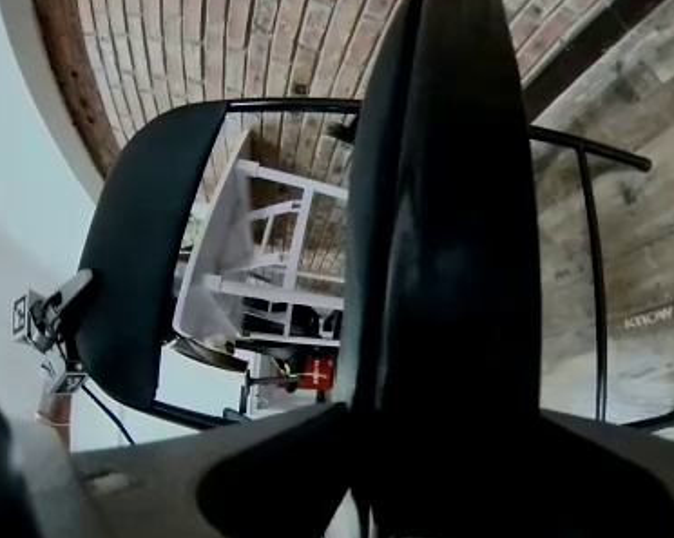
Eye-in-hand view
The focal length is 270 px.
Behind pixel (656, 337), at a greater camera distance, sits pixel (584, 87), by 0.17 metres.
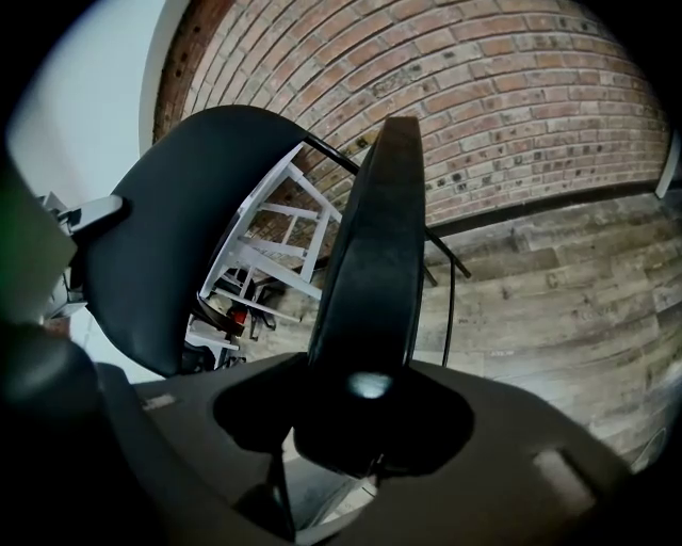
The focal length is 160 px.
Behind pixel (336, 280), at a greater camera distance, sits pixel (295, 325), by 1.15 metres.
